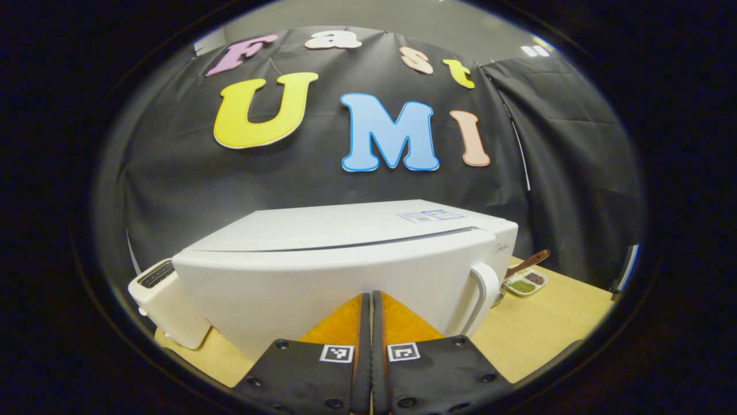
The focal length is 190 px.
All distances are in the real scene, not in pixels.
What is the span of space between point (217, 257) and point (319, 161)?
17.47 inches

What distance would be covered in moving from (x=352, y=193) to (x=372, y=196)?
64 millimetres

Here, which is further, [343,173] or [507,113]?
[507,113]

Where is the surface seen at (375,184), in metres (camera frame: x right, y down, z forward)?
(0.022, -0.095, 0.566)

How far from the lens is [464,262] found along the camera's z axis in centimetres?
15.9

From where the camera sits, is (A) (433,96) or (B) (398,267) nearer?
(B) (398,267)

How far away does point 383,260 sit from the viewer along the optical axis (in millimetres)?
137

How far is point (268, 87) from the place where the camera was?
0.42m

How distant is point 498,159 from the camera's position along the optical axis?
0.73 metres

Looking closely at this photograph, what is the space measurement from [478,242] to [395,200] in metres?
0.43

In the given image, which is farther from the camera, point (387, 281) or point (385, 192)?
point (385, 192)

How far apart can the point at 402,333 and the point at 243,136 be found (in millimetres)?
603

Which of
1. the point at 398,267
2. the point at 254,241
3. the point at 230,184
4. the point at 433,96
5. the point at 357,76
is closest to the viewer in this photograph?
the point at 398,267

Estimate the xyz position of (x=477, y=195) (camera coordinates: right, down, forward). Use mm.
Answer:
(467, -74, 685)

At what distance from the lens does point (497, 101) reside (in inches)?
30.01

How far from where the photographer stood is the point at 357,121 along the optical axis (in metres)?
0.53

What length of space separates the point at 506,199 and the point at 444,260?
861 millimetres

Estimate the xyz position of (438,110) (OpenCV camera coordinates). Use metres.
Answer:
(0.298, -0.481, 0.634)

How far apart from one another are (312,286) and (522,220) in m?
1.10

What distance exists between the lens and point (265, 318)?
0.12 m

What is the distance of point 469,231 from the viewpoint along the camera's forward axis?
0.604 feet

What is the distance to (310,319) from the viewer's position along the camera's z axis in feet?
0.44

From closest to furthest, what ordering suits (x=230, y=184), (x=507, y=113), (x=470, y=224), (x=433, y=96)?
1. (x=470, y=224)
2. (x=230, y=184)
3. (x=433, y=96)
4. (x=507, y=113)
